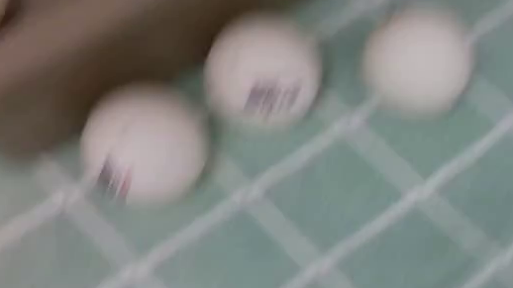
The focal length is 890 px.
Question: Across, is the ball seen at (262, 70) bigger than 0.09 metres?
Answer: No

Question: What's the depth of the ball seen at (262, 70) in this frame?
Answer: 0.289 metres

